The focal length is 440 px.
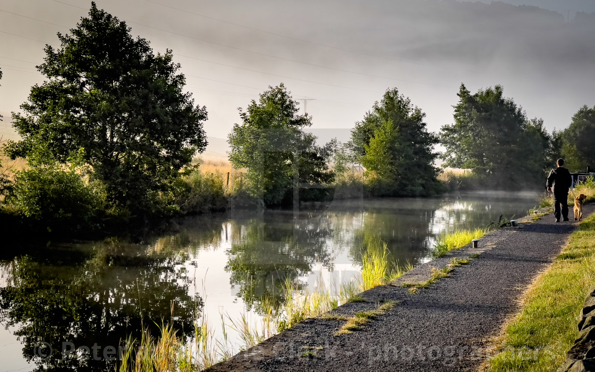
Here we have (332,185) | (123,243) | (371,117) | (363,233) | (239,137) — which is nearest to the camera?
(123,243)

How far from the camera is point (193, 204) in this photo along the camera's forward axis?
23828mm

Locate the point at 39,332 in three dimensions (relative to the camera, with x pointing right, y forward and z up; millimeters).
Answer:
(-3961, 6816, -2248)

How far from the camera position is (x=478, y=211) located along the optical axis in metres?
27.4

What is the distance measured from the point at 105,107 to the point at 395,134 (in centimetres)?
2825

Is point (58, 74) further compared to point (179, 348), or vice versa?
point (58, 74)

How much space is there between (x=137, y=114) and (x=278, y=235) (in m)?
8.06

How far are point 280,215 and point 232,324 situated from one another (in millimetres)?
17421

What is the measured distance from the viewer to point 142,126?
62.8 ft

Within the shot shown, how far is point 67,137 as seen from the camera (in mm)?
18406

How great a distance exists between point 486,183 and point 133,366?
53.0 m

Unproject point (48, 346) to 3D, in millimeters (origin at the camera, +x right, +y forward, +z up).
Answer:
(-3523, 6270, -2270)

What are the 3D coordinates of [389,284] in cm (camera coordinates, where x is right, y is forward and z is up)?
(165, 794, -175)

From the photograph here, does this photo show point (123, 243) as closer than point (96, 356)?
No

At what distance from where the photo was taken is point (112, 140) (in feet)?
63.7

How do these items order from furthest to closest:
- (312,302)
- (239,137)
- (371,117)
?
(371,117)
(239,137)
(312,302)

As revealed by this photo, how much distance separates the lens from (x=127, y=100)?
18422 millimetres

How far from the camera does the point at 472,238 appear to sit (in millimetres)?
13555

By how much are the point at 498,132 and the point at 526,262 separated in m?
47.8

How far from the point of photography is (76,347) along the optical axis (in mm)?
6211

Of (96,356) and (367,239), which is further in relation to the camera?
(367,239)

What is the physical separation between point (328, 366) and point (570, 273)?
526cm

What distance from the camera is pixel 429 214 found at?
25625 mm
